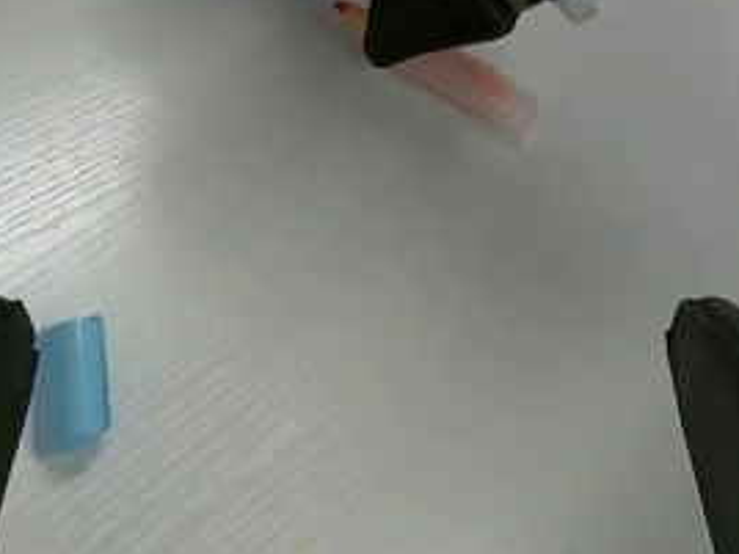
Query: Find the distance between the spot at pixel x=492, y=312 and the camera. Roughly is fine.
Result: Approx. 45 cm
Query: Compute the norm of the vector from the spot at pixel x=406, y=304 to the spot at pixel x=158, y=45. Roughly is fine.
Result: Approx. 14 cm
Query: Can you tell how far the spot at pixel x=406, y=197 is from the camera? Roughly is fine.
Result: Approx. 45 cm
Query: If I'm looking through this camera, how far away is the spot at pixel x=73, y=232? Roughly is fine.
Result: Approx. 38 cm
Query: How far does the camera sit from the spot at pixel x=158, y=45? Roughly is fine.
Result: Approx. 42 cm
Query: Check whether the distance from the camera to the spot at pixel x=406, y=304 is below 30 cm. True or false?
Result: False
